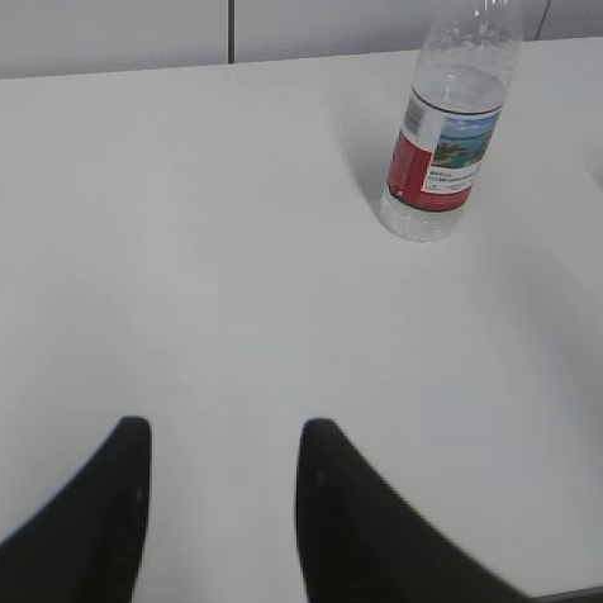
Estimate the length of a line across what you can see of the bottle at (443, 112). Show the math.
Physical span ~ 5.8 cm
Edges: (410, 101), (493, 129)
Span in the image = sqrt((493 - 410)**2 + (129 - 101)**2) = 88 px
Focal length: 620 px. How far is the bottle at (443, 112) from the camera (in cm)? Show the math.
Depth = focal length * physical span / span in the image = 620 * 5.8 / 88 = 40.9 cm
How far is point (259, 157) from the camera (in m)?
0.580
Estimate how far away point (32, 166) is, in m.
0.577
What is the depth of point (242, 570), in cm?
32.9
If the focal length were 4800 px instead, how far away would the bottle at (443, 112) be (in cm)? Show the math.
Depth = focal length * physical span / span in the image = 4800 * 5.8 / 88 = 316.4 cm
